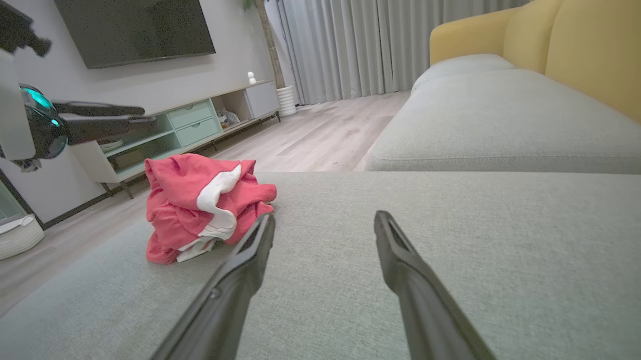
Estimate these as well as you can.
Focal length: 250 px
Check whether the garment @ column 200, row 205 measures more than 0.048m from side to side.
Yep.

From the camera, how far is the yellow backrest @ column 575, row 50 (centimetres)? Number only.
81.4

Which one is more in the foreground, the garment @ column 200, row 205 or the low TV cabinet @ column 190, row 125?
garment

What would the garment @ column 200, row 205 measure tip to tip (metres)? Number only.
0.161

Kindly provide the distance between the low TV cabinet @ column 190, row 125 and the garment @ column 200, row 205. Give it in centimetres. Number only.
218.1

